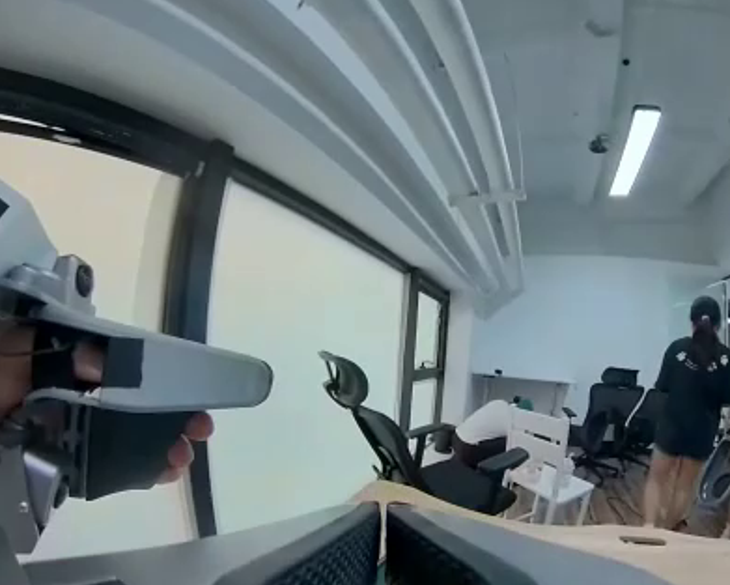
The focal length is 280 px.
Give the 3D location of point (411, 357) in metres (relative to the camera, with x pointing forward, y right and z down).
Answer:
(2.127, 0.368, 0.508)

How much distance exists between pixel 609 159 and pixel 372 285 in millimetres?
2948

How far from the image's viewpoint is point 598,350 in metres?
2.693

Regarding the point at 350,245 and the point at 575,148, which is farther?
the point at 575,148

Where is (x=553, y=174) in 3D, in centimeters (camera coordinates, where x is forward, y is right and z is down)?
(289.7, 215.6, -149.3)

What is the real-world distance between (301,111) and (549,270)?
137.05 inches

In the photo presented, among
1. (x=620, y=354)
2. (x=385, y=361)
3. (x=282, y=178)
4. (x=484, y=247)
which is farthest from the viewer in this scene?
(x=620, y=354)

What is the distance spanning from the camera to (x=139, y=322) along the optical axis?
724mm

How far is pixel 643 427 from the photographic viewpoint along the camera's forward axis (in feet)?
5.975

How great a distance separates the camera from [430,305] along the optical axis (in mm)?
2666

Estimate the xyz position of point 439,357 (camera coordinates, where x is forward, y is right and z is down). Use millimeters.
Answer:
(2808, 789, 673)

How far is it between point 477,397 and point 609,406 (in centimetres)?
164.9

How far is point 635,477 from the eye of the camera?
1620mm

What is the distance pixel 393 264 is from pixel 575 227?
290.3cm

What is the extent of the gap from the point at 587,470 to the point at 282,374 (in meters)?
3.050

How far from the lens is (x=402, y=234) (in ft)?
5.296

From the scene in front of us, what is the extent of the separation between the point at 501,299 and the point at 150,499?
3832 millimetres

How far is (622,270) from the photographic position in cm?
277.6

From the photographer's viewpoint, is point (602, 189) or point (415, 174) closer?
point (415, 174)

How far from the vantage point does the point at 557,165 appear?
2.735 m

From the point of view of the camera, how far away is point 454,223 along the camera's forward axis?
6.249ft

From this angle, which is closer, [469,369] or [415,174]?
[415,174]

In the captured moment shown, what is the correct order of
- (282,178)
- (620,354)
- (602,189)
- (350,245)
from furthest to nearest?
(602,189), (620,354), (350,245), (282,178)
